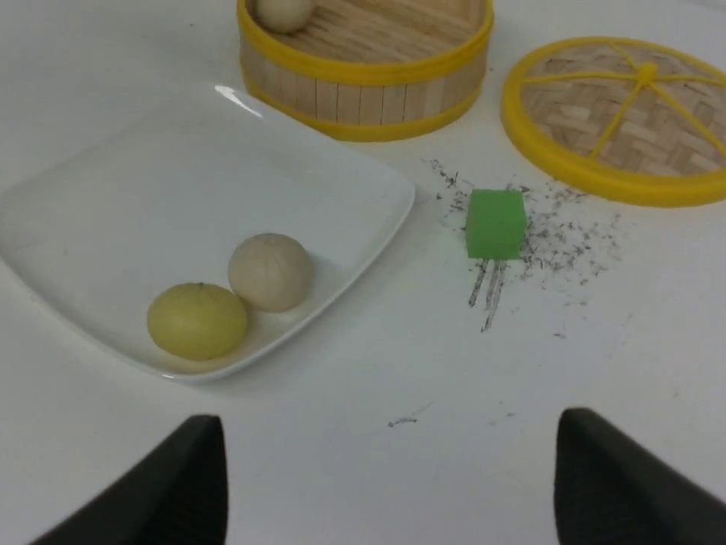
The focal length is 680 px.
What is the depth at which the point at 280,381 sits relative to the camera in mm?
405

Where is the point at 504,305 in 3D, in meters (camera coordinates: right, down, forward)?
(0.094, 0.022, 0.453)

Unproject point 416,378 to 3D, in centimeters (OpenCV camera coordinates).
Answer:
(3.2, 6.4, 41.1)

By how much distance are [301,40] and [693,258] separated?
37.0cm

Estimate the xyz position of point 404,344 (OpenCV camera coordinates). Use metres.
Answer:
(0.026, 0.045, 0.428)

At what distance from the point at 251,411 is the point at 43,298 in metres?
0.153

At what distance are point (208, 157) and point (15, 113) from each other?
0.572 ft

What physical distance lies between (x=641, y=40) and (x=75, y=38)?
554mm

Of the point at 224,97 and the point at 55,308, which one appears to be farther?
the point at 224,97

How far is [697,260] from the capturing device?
0.489 metres

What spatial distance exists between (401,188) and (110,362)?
23.0 centimetres

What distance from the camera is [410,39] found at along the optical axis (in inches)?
23.97

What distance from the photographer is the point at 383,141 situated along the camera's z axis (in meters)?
0.571

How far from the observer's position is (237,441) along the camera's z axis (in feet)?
1.235

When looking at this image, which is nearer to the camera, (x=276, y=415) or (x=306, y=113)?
(x=276, y=415)

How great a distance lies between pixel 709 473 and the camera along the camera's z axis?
376 mm

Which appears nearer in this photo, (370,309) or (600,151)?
(370,309)

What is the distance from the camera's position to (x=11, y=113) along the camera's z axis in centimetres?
57.2

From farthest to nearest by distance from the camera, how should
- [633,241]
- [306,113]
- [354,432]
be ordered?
1. [306,113]
2. [633,241]
3. [354,432]

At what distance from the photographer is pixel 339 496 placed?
358mm

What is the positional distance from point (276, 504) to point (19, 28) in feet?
1.815

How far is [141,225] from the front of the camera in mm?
485

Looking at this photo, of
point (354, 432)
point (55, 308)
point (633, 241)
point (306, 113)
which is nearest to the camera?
point (354, 432)
